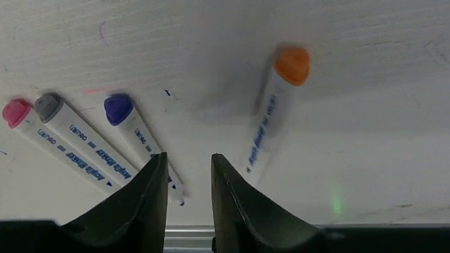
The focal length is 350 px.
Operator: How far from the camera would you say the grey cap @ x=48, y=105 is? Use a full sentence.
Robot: Relative to the camera, the grey cap @ x=48, y=105 sits at a depth of 0.159 m.
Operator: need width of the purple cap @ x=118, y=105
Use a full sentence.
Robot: To fit around the purple cap @ x=118, y=105, the fingers should spread 0.013 m.
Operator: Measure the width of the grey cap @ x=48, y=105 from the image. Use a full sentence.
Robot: The span of the grey cap @ x=48, y=105 from edge to edge is 0.013 m.
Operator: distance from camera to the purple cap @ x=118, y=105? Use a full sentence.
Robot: The purple cap @ x=118, y=105 has a depth from the camera of 0.154 m.
